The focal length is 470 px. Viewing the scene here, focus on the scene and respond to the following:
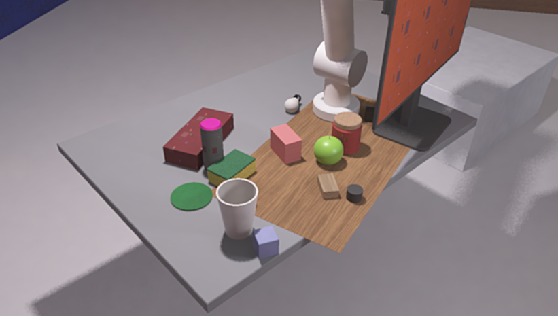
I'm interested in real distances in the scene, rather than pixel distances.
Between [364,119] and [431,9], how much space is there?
0.382 m

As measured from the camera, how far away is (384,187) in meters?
1.198

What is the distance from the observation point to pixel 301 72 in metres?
1.674

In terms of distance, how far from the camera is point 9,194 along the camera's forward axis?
211.6 cm

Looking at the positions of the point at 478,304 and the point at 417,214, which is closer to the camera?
the point at 478,304

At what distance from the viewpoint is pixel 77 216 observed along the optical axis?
200.7cm

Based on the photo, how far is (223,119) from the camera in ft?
4.332

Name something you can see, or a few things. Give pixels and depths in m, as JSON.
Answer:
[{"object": "block", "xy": [327, 185], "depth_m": 1.135}, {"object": "bulb", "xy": [292, 103], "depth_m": 1.421}, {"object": "coaster", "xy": [191, 196], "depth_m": 1.124}, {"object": "cup", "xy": [237, 214], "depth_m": 0.964}]

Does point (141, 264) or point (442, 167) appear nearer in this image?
point (141, 264)

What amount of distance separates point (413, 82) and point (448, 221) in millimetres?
985

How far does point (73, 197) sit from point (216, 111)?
109.4 centimetres

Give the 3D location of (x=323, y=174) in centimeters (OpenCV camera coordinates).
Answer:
(11.0, 4.0, 117.1)

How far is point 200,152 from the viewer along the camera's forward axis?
47.13 inches

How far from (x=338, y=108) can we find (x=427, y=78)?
0.262 meters

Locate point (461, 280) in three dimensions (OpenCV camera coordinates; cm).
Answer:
(68.3, 45.7, 176.3)

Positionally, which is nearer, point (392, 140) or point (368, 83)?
point (392, 140)

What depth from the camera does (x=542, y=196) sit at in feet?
7.066

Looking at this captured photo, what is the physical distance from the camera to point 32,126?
8.393 feet
